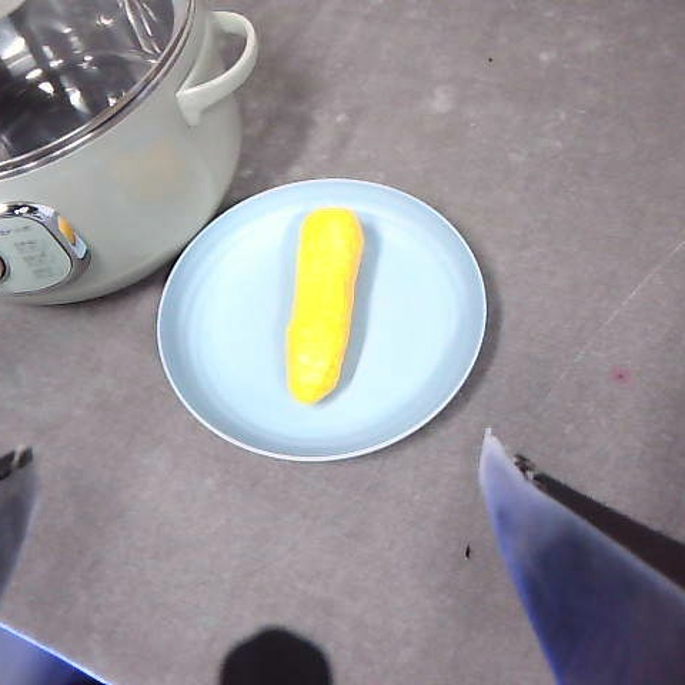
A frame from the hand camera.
Query: Can you tell me whether the plate at (425,308) is more than 200 mm from the gripper's fingertips in a straight line? Write 1 for yes and 0 for no.
Result: 1
Query: Keeping the gripper fixed, which way in the image must the corn at (323,303) be moved to line up with it: left or right?
Result: left
Query: Relative to the steamer at (83,171), is the corn at (323,303) on the left or the right in the image?
Result: right
Query: Which vertical direction in image space decreases the gripper's distance from the steamer at (83,171)?
Result: up
Query: Would a 180 mm advance along the gripper axis move the fingertips beyond the level of the corn at (323,303)? Write 1 for yes and 0 for no.
Result: 0
